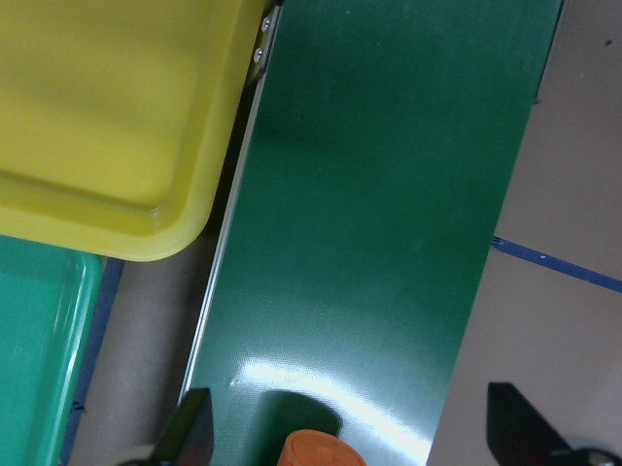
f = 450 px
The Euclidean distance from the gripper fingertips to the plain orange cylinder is 9.4 cm.
